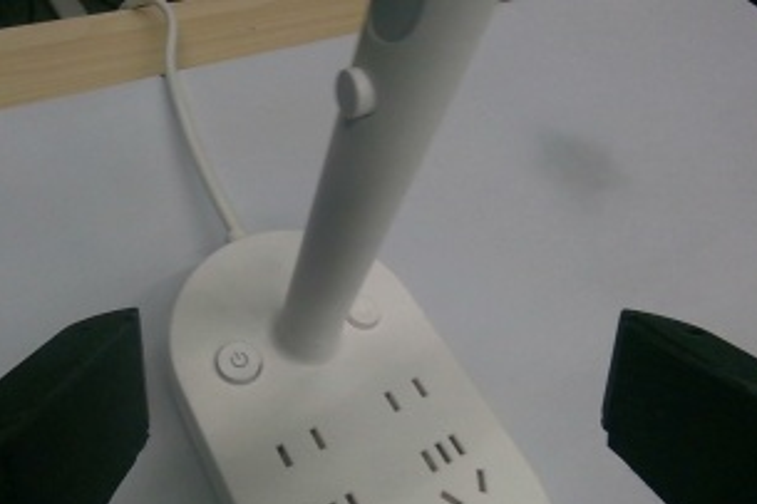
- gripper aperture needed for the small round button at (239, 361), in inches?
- About 0.6 in across.
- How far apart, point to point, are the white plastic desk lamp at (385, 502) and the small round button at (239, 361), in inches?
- The distance is about 2.7 in.
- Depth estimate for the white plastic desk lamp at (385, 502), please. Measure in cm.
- 17.6 cm from the camera.
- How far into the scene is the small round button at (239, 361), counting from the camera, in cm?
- The depth is 19.0 cm.
